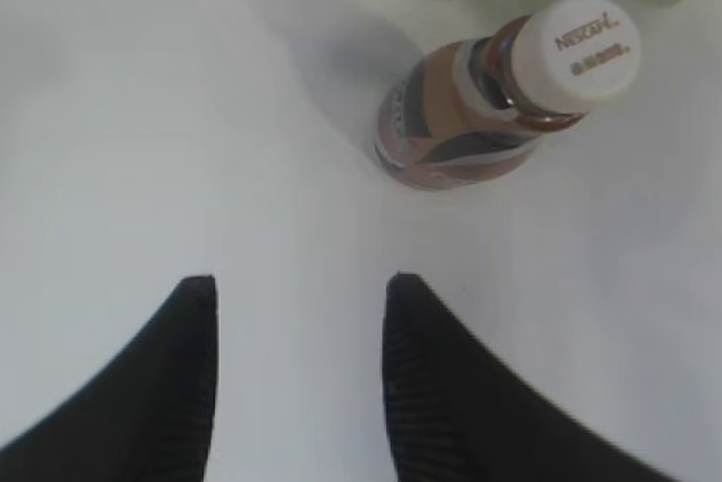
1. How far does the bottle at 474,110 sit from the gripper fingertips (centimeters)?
Approximately 14.1 cm
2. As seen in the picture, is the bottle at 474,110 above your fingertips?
Yes
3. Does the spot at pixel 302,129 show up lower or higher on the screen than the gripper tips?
Higher
